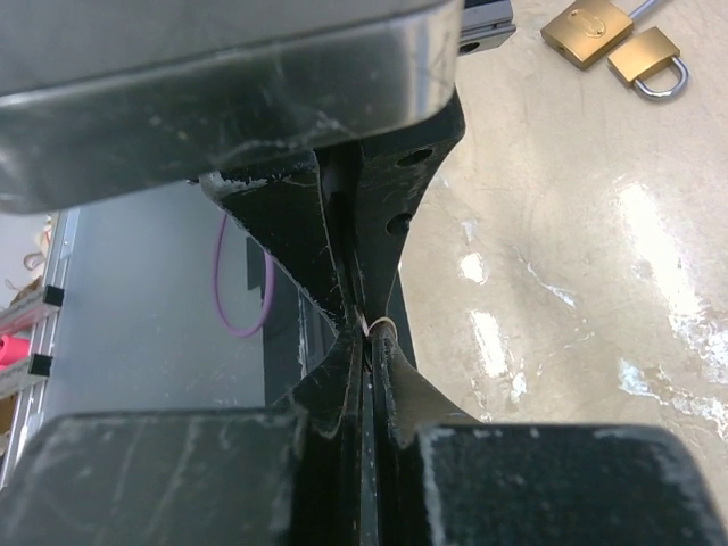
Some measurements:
Distance between the surface at (290, 373) and the surface at (176, 395) please
(Unit: meters) Tell me briefly.
Roughly 0.156 m.
what depth is the surface at (176, 395) at
(Unit: meters) Tell me briefly.
0.473 m or so.
Out of the surface at (149, 204) and the surface at (332, 279), which one is the farther away? Answer in a sentence.
The surface at (149, 204) is further away.
Say the depth of the surface at (332, 367). (Unit: meters) Tell me briefly.
About 0.102 m from the camera.
